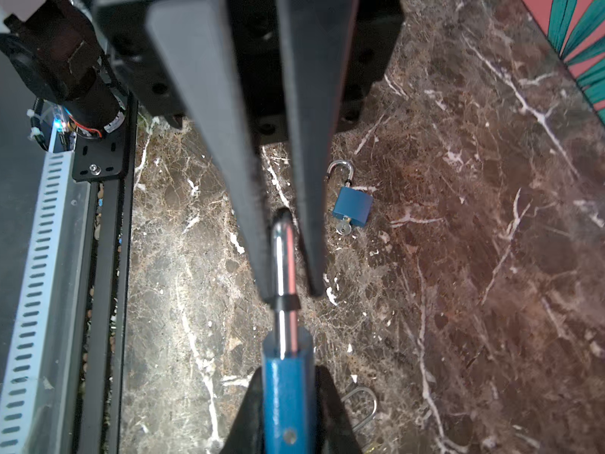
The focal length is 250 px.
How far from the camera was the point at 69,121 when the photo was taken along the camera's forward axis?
362 mm

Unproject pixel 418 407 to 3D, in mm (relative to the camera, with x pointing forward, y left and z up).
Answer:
(277, -123, -181)

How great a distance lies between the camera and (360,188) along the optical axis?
1.195 ft

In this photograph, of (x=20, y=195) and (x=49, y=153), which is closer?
(x=20, y=195)

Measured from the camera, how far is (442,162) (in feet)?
1.261

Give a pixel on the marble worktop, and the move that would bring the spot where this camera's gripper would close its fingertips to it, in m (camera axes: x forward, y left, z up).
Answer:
(478, 275), offset (0.237, -0.224, -0.004)

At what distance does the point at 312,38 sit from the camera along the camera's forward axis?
6.9cm

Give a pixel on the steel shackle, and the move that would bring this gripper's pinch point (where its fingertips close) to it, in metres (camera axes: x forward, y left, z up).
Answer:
(284, 255), offset (-0.025, -0.001, 0.045)

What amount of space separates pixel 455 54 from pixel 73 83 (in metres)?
0.563

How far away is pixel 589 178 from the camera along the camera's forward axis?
38.5cm

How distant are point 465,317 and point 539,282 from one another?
0.353 feet

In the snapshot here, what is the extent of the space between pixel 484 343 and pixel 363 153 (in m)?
0.267

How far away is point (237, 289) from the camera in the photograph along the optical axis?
0.308m

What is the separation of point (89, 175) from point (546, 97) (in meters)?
0.700

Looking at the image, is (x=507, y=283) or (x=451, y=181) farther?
(x=451, y=181)

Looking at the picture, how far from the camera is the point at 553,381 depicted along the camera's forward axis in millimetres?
293

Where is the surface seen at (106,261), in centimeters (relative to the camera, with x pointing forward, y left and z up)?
(31.2, 25.1, -4.2)

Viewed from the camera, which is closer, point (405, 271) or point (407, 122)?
point (405, 271)

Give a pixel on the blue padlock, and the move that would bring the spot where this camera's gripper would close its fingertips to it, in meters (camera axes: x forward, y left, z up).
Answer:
[287,396], offset (-0.033, -0.003, 0.015)

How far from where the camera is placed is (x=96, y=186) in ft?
1.133
